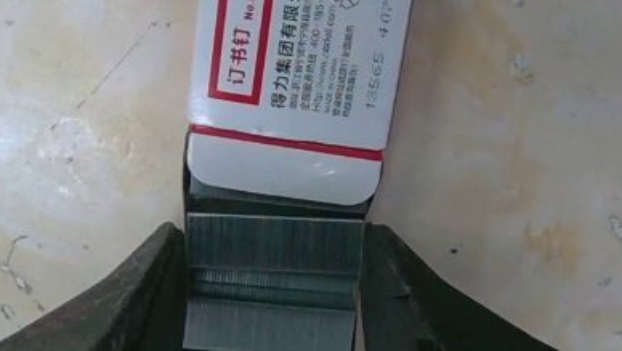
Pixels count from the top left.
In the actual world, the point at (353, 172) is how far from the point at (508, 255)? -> My estimate is 4.5 centimetres.
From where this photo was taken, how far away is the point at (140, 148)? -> Roughly 14.5 centimetres from the viewpoint.
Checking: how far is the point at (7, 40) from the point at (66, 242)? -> Just about 4.5 centimetres.
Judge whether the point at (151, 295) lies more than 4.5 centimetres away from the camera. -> yes
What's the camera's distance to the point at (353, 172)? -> Depth: 13.6 centimetres.
